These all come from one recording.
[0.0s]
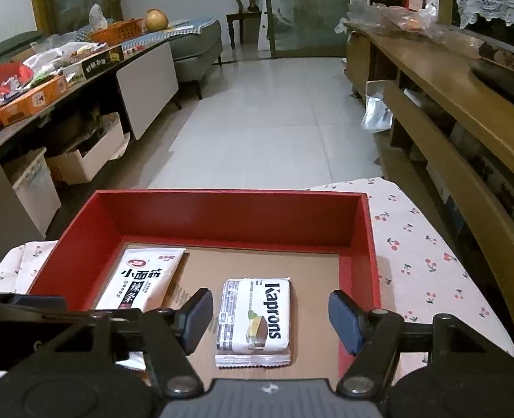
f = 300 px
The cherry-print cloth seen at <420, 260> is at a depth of 0.273 metres.
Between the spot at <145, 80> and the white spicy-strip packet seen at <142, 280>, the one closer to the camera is the white spicy-strip packet seen at <142, 280>.
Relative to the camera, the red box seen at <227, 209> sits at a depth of 0.287 metres.
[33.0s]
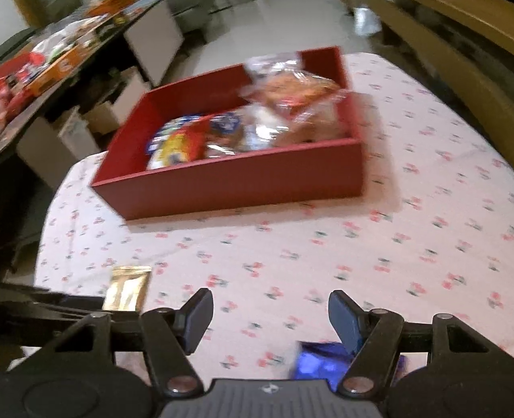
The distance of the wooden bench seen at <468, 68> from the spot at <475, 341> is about 0.375 metres.
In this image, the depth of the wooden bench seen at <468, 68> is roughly 0.281 metres.
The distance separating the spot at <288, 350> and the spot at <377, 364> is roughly 0.161 metres.
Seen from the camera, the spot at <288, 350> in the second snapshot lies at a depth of 0.206 metres.
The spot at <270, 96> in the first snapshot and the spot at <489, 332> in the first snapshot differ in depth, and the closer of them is the spot at <489, 332> in the first snapshot.
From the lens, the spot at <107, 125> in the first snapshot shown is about 0.850 metres away.
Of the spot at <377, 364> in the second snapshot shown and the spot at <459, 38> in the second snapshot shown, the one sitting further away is the spot at <459, 38> in the second snapshot shown.
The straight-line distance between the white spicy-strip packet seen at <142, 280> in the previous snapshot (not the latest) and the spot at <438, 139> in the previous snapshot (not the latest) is 0.454 metres.
